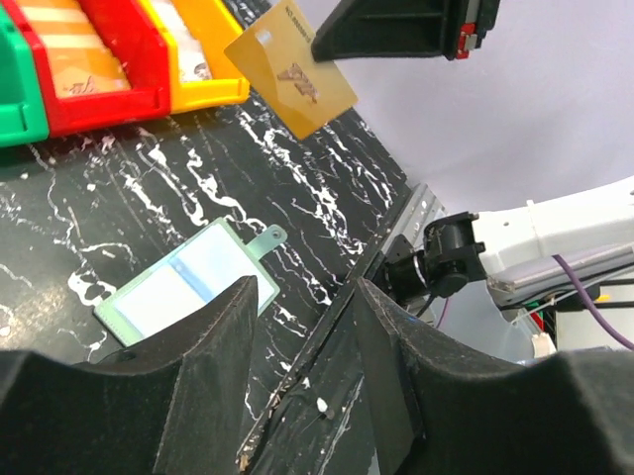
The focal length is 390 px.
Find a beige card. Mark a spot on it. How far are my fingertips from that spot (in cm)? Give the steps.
Where the fingertips would meet: pixel (304, 288), depth ~ 14.9 cm
Beige card: pixel (309, 93), depth ~ 26.7 cm
Ahead = object depth - fingertip depth = 26.7 - 14.9 = 11.8 cm
Right of the fingertips ~ 0.2 cm
Down from the fingertips ~ -12.0 cm
Straight-line distance = sqrt(ahead**2 + right**2 + down**2) = sqrt(11.8**2 + 0.2**2 + (-12.0)**2) = 16.8 cm
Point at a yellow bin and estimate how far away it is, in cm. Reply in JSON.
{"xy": [208, 19], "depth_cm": 46.3}
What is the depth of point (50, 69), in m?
0.290
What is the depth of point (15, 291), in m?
0.276
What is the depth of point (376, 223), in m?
0.617
